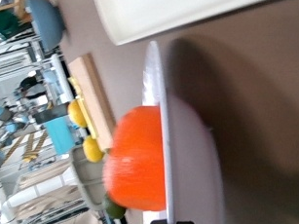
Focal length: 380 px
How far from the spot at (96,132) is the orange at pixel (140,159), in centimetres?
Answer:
73.5
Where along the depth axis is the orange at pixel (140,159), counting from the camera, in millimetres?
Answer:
222
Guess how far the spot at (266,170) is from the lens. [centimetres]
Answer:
20.0
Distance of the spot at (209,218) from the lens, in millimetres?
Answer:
175
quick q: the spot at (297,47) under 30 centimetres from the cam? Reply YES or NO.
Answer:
YES.
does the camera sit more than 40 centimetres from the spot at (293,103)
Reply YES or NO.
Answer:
NO.
